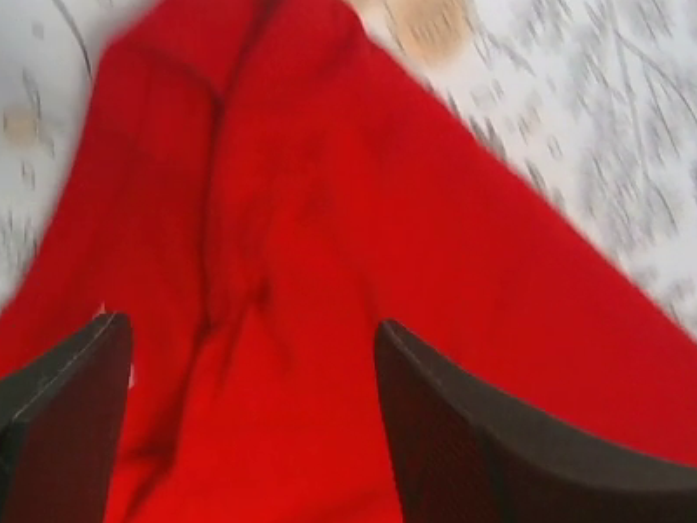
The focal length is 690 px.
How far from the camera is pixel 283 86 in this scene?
0.199 metres

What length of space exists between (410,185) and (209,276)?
0.074 m

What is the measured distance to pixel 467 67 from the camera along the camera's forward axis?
233mm

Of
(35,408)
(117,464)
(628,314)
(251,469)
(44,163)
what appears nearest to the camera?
(35,408)

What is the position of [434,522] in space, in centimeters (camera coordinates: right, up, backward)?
(1.2, -3.7, -10.0)

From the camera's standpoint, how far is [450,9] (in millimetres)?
223

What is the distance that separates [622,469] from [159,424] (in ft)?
0.593

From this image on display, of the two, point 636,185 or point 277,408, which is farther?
point 636,185

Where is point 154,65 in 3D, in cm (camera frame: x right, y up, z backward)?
(-5.4, 5.5, -18.4)

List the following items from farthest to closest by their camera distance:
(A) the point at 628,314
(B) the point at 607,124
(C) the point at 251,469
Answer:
(A) the point at 628,314
(B) the point at 607,124
(C) the point at 251,469

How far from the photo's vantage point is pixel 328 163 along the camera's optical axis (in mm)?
218

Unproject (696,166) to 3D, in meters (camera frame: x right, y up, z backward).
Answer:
(0.141, 0.039, -0.299)

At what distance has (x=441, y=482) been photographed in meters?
0.097

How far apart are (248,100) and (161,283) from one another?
0.063 meters

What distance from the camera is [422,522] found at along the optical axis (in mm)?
107

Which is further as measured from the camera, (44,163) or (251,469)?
(251,469)

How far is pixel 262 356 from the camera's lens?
0.757 feet

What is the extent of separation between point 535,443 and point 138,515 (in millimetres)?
186

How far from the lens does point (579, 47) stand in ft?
0.825

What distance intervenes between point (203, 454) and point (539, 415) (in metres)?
0.164

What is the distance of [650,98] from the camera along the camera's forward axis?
0.275 m

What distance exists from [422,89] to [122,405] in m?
0.138
